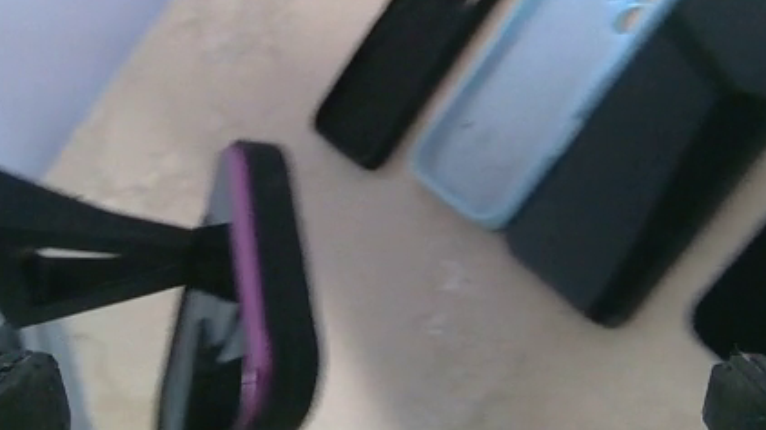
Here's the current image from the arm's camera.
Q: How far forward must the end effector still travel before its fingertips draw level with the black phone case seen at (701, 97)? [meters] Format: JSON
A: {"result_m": 0.185}
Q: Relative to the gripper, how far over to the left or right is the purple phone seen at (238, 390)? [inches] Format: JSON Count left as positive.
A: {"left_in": 1.2}
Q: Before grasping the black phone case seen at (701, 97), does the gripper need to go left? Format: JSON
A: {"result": false}
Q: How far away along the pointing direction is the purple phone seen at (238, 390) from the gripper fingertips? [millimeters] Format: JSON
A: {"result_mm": 38}
